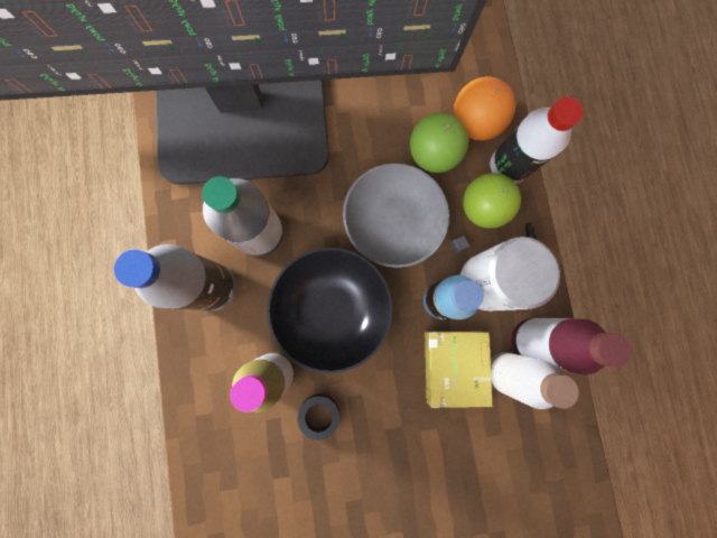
Query: depth of the bottle at <537, 139>
In millimeters, please.
Result: 416 mm
Query: Which of the monitor at <227, 67> or pixel <93, 475> is the shorter distance from the camera?
Result: The monitor at <227, 67>
Query: Is pixel <56, 31> at less than 200 mm from the camera? Answer yes or no.
Result: No
Query: Find the depth of pixel <38, 74>. In millimeters, please.
Result: 389 mm
Query: how far away is pixel <177, 291> from the camera in this shot
In millimeters, please.
Result: 345 mm
